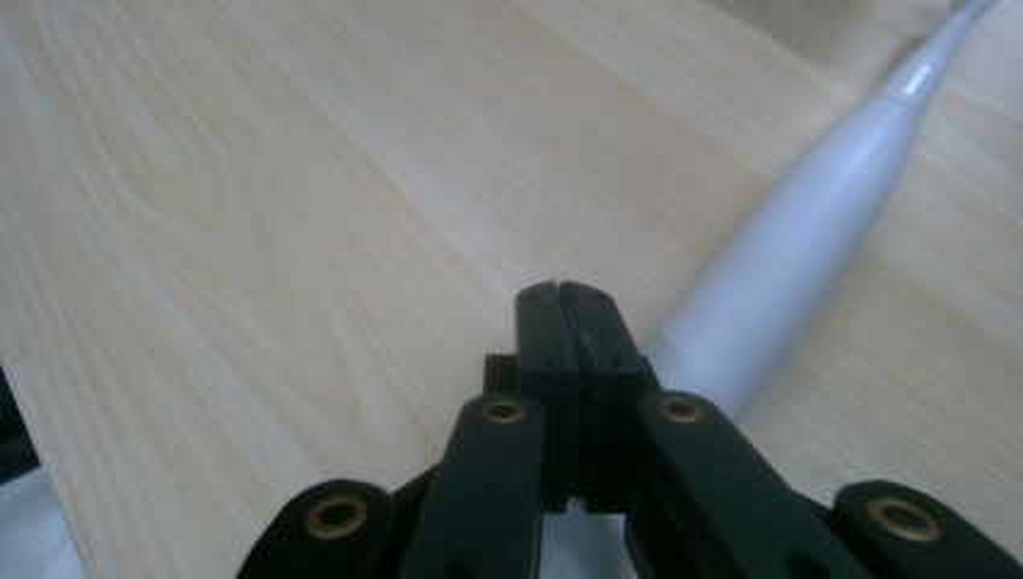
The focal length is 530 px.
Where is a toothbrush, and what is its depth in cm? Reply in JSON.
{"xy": [794, 242], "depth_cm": 13.3}
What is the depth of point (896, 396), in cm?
12.4
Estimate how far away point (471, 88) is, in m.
0.174
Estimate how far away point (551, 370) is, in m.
0.078
